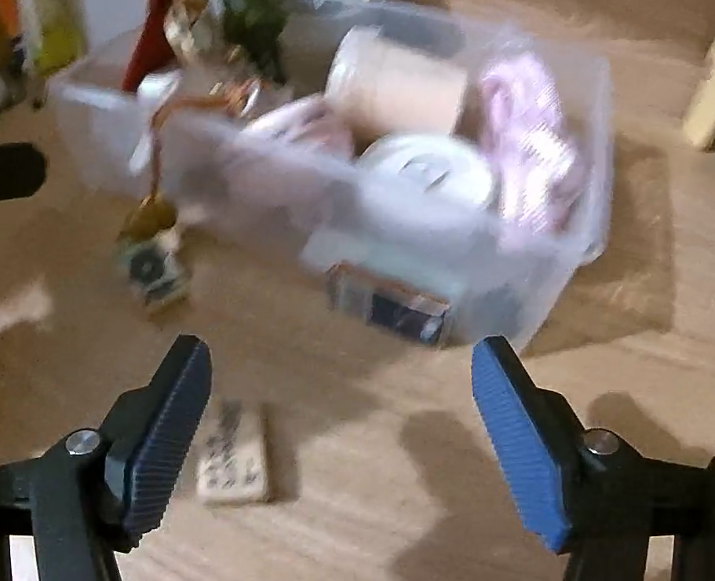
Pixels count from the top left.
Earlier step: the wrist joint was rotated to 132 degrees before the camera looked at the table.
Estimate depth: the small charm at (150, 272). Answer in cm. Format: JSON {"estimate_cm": 20.6}
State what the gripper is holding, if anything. Nothing
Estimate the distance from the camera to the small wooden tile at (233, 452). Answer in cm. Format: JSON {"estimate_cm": 15.9}
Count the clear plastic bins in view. There is one clear plastic bin.
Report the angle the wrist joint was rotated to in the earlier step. The wrist joint was rotated to 132 degrees.
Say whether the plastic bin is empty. No, it isn't empty.
